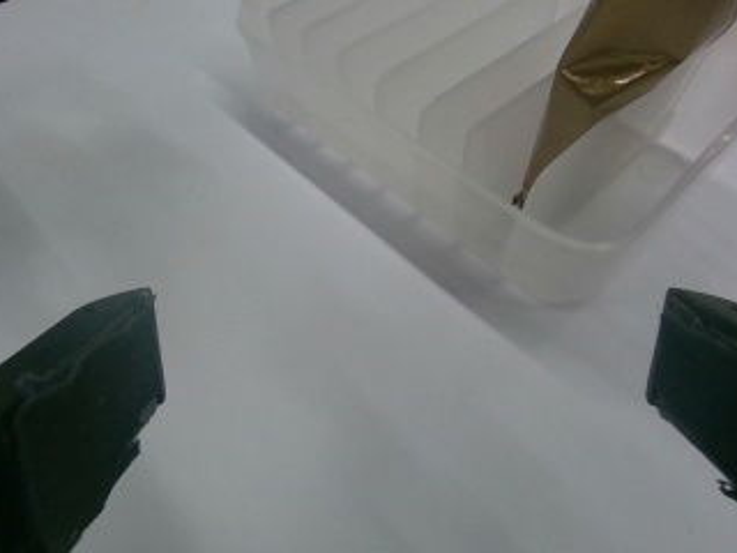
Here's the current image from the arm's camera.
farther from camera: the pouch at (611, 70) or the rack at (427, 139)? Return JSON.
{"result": "rack"}
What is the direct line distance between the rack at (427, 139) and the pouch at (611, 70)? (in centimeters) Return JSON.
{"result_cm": 6.7}
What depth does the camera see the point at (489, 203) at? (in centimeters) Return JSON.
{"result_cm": 18.1}
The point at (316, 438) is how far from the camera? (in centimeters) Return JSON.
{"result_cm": 18.5}
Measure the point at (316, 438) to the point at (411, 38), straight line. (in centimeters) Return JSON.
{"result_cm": 18.8}
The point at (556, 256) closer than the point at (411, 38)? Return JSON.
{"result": true}
